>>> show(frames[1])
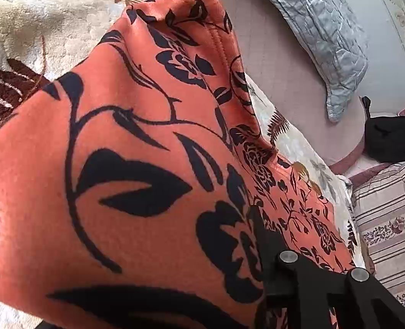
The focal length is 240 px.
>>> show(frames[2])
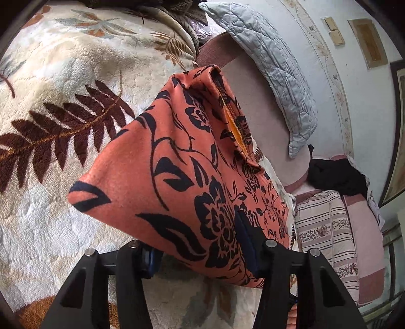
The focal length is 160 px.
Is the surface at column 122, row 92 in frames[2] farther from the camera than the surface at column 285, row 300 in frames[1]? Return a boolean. true
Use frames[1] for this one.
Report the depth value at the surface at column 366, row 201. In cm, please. about 70.9 centimeters
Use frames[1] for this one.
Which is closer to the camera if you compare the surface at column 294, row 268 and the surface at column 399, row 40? the surface at column 294, row 268
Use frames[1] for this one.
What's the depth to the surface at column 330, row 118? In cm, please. about 55.5 centimeters
